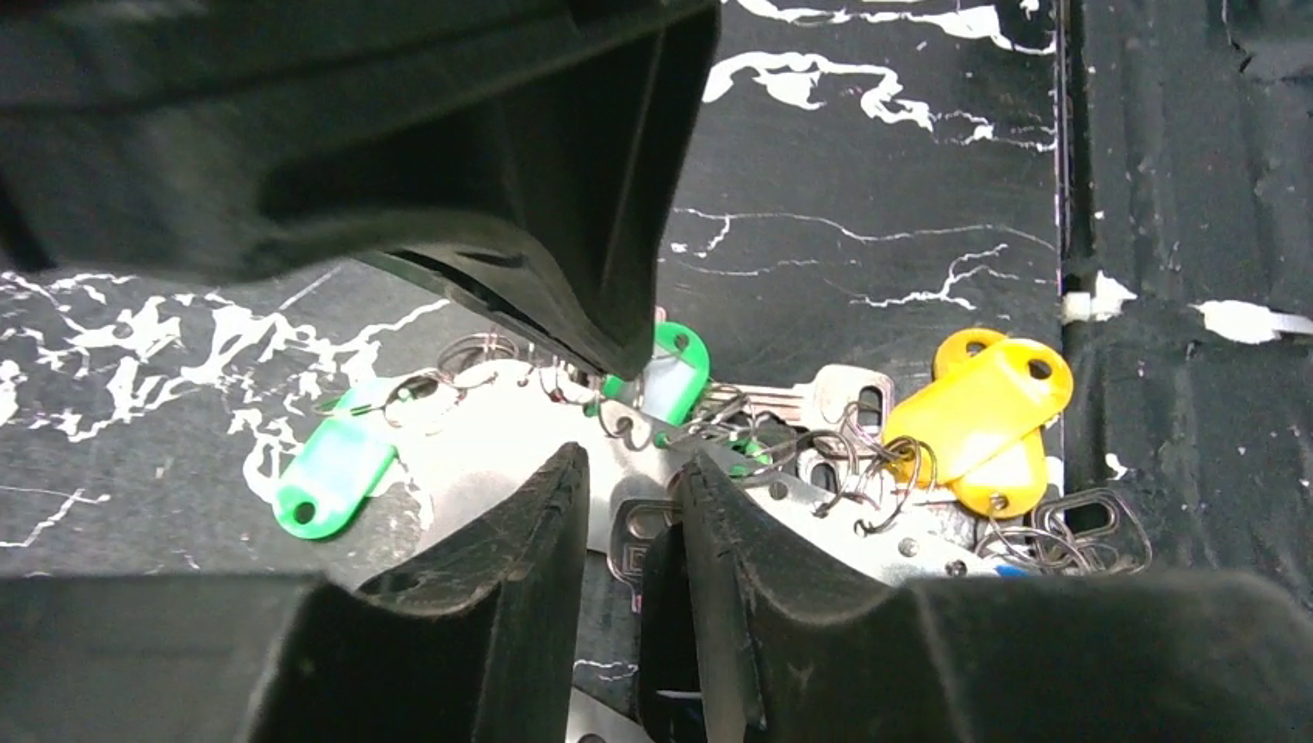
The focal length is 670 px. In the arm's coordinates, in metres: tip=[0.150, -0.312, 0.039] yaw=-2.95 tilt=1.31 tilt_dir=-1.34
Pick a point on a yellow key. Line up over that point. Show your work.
Yellow key: pixel (973, 414)
Where the gripper would land: (633, 457)
Gap right in the picture ≈ 0.079 m
Gap up in the picture ≈ 0.011 m
Picture right, in the arm's axes = (cos(yaw), sin(yaw)) = (cos(-2.95), sin(-2.95)) = (-0.982, -0.190)
Picture up, in the arm's axes = (-sin(yaw), cos(yaw)) = (0.190, -0.982)
Move = gap right * picture right + gap up * picture up = 0.079 * (-0.982, -0.190) + 0.011 * (0.190, -0.982) = (-0.075, -0.026) m
New position = tip + move = (0.150, -0.312) + (-0.075, -0.026) = (0.075, -0.338) m
Length of the move = sqrt((-0.075)^2 + (-0.026)^2) = 0.079 m
Already lined up (within 0.02 m)? 0.079 >= 0.02, so no
